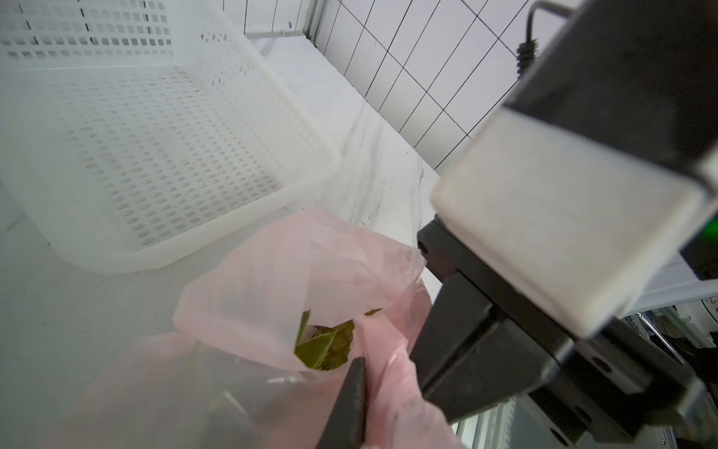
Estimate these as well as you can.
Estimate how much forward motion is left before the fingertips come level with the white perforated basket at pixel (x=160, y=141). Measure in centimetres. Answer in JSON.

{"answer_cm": 26.9}

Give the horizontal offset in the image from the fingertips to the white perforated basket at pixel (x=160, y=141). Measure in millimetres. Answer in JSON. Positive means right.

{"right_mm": -269}

